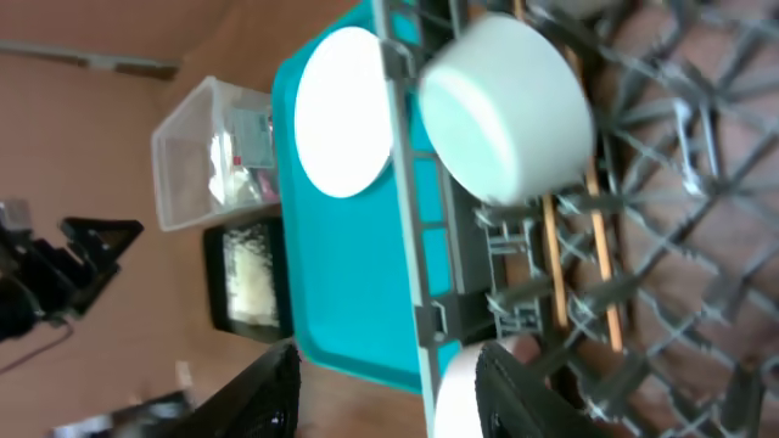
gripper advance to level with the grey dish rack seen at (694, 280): 12.5 cm
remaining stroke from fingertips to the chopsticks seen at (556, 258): 16.6 cm
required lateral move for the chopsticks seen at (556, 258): right
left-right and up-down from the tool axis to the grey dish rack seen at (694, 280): right by 18.2 cm, then down by 5.9 cm
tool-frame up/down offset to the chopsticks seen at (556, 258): down by 6.8 cm
